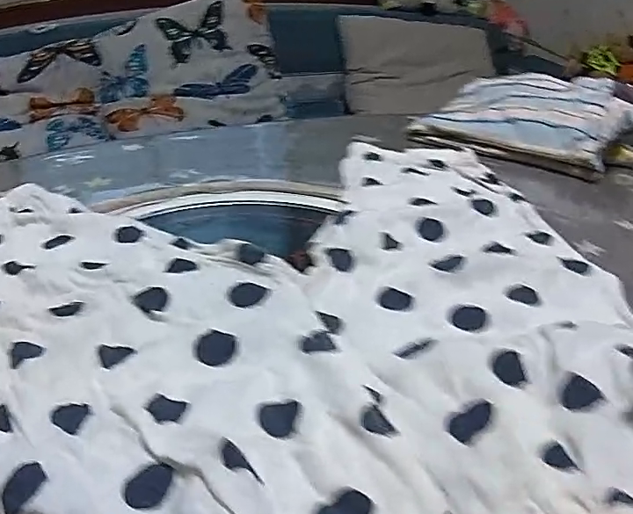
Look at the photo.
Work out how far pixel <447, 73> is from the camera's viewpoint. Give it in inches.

About 92.3 in.

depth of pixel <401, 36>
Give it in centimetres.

The camera is 230.1 cm from pixel <401, 36>.

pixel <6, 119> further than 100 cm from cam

Yes

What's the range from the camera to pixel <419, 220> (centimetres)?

45.6 cm or so.

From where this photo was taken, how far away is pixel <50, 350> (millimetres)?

That's 296 mm.

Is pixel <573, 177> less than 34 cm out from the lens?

No

